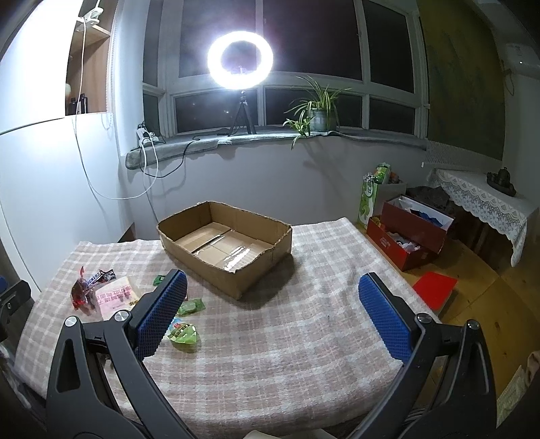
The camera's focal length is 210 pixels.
the depth at the potted plant at pixel column 317, row 111 in m? Just the number.
Answer: 0.73
the depth at the green carton at pixel column 370, row 199 in m? Just the number.
Answer: 0.88
the depth at the spot at column 327, row 150 in m? Just the number.
Answer: 0.83
the depth at the green jelly cup at pixel column 183, row 333 in m? Just the number.
Answer: 0.22
the depth at the empty cardboard box at pixel column 236, row 274 in m? Just the number.
Answer: 0.28
the depth at the tripod at pixel column 242, row 107 in m? Just the number.
Answer: 0.78
The spot at column 222, row 252 or the red folder at pixel column 435, row 286, farther from camera?
Answer: red folder at pixel column 435, row 286
